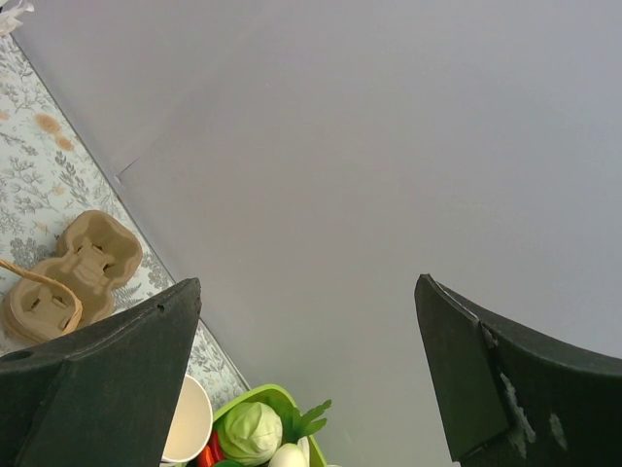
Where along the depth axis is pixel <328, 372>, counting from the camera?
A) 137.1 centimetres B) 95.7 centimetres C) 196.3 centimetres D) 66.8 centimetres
D
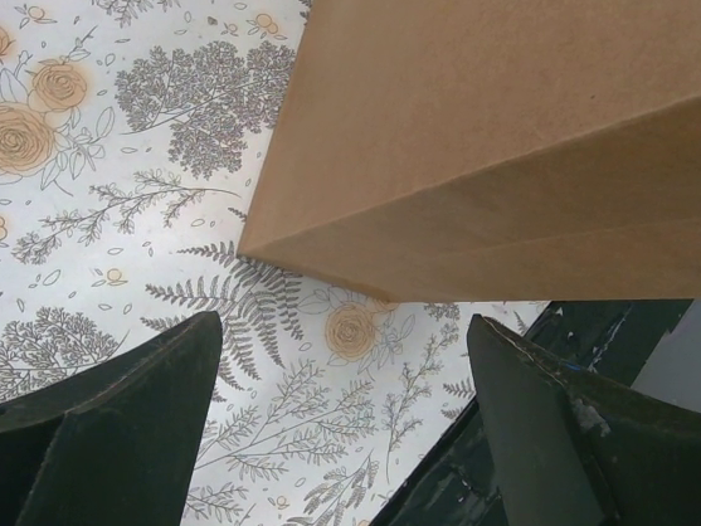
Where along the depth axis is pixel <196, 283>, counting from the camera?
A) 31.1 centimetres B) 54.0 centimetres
A
